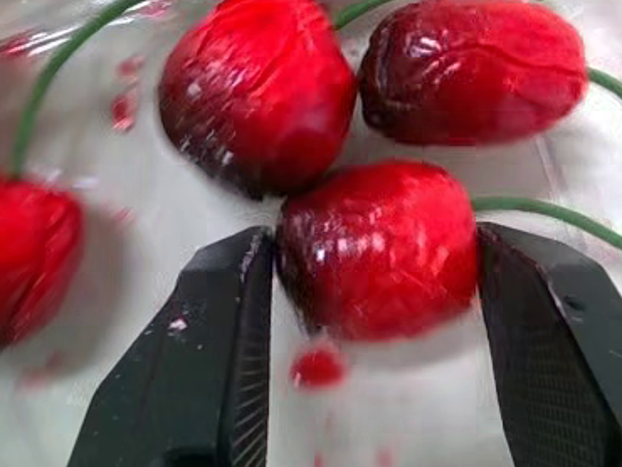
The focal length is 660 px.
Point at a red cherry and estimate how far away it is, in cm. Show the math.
Location: (380, 251)
Endpoints: (278, 262), (477, 240)
Size in pixels = √((477 − 278)² + (262 − 240)²) = 200 px
True size ≈ 2.9 cm
Distance from the camera = focal length × true size / size in pixels = 660 × 2.9 / 200 = 9.6 cm
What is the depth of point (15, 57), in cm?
11.4
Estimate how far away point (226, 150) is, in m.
0.096
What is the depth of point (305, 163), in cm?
9.6
